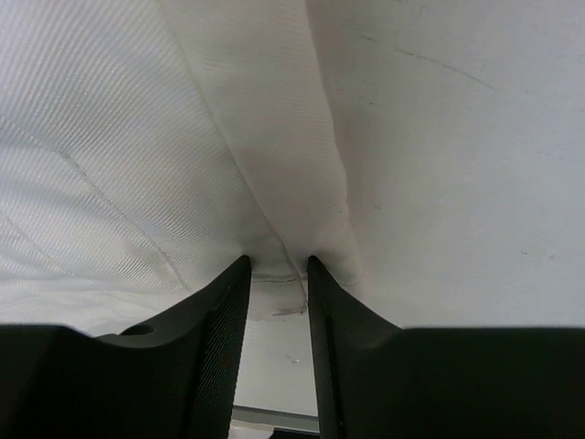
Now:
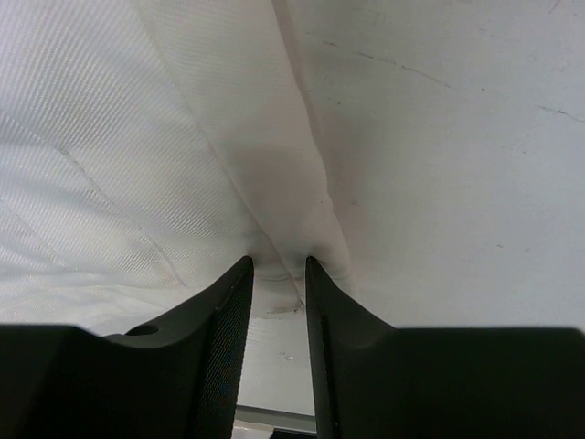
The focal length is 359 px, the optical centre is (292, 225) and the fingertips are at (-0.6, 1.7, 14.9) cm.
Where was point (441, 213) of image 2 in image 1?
[463, 219]
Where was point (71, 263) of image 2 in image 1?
[67, 269]
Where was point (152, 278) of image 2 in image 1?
[153, 283]
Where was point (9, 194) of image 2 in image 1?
[1, 197]
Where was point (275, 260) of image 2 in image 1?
[281, 262]
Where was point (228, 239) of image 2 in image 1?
[236, 243]
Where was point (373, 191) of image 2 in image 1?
[394, 196]
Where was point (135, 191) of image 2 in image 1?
[141, 196]
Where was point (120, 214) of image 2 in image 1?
[123, 219]
